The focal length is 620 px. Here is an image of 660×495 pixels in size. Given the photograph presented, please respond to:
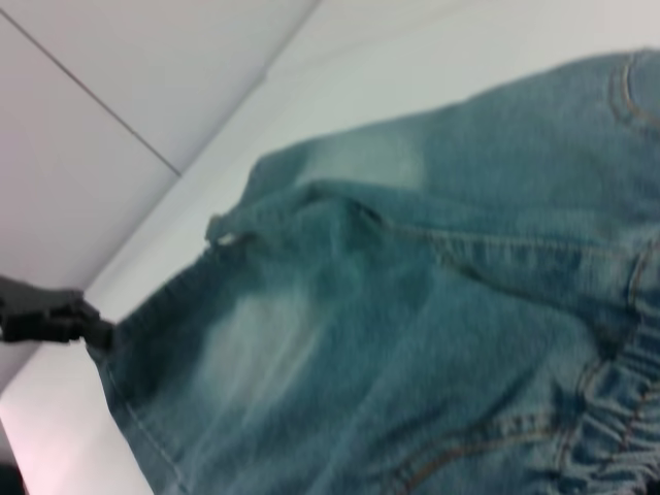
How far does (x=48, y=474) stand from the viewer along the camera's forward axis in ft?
1.80

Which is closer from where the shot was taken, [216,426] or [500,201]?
[500,201]

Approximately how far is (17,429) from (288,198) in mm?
426

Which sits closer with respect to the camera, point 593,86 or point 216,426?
point 593,86

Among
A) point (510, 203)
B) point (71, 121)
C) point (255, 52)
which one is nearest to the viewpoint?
point (510, 203)

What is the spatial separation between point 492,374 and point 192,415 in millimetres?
247

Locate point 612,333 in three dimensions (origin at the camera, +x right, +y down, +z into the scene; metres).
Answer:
(0.112, 0.034, 0.256)

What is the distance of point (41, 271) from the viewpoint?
85.0 cm

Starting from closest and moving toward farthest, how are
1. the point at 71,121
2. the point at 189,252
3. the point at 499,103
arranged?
1. the point at 499,103
2. the point at 189,252
3. the point at 71,121

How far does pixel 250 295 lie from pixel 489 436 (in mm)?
279

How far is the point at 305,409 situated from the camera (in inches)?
14.15

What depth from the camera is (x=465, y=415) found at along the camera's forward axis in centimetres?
27.9

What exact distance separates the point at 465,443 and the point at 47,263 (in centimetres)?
73.7

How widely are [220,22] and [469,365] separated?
80.3cm

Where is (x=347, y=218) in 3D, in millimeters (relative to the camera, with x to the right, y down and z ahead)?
(8, -22, 438)

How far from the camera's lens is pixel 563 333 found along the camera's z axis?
27.2 cm

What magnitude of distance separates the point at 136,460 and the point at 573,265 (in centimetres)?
34.0

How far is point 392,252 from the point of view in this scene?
39.5cm

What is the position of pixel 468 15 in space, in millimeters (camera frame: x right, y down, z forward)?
(123, -217, 586)

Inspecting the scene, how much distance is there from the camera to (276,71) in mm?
944

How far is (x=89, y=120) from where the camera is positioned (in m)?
0.86

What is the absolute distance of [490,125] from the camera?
1.340 feet

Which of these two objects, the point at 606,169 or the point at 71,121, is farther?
the point at 71,121
